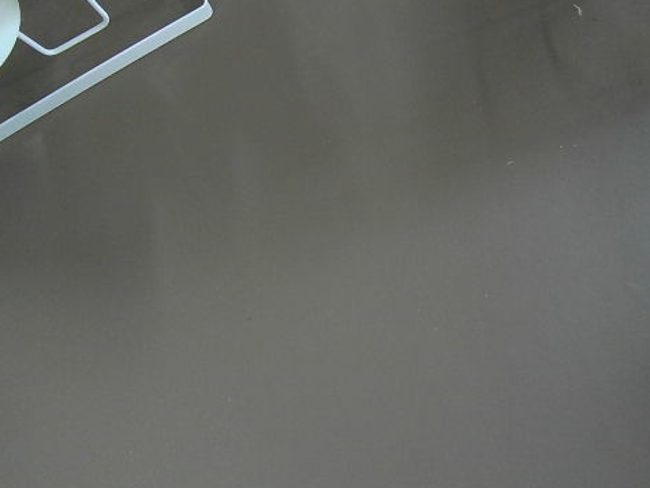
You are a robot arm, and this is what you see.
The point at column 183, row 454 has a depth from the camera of 367 mm.
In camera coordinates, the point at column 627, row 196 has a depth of 366 mm.
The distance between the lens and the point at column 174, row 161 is 384 mm.
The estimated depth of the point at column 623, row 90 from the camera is 372 mm.
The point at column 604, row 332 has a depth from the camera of 359 mm.
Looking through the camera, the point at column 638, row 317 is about 358 mm away.
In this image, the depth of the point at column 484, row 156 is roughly 373 mm.
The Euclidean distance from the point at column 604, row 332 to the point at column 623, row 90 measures 145 mm.
